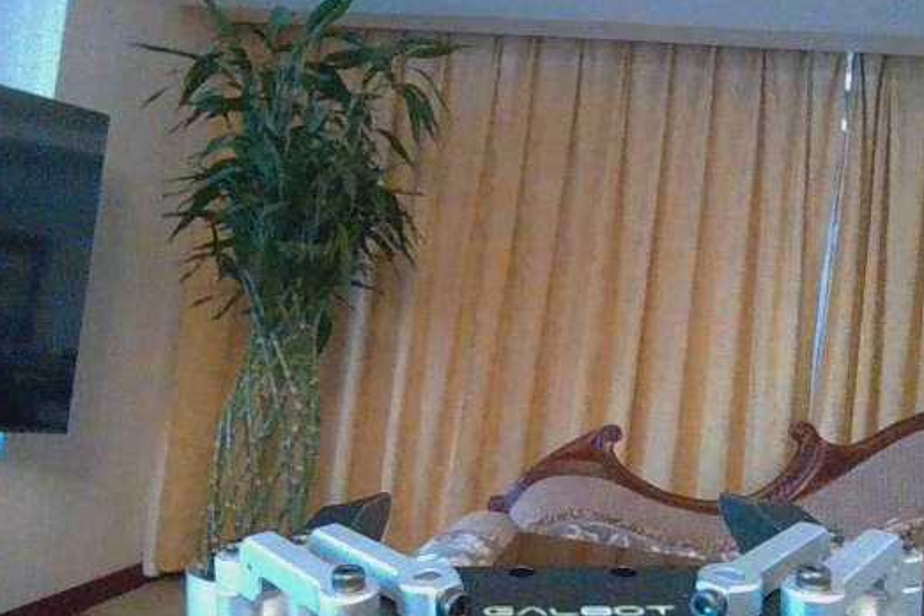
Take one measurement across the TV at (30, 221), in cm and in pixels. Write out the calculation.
Actual size ≈ 94.0 cm
Endpoints: (30, 94), (30, 431)
Size in the image = 431 - 94 = 337 px
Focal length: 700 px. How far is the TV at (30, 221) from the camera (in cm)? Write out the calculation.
Distance = focal length · actual size / size in the image = 700 · 94.0 / 337 = 195.3 cm
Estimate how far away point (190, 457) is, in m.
2.822
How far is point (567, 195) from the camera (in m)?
2.699
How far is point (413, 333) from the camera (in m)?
2.741
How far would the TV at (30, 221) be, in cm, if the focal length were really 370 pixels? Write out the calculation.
Distance = focal length · actual size / size in the image = 370 · 94.0 / 337 = 103.2 cm
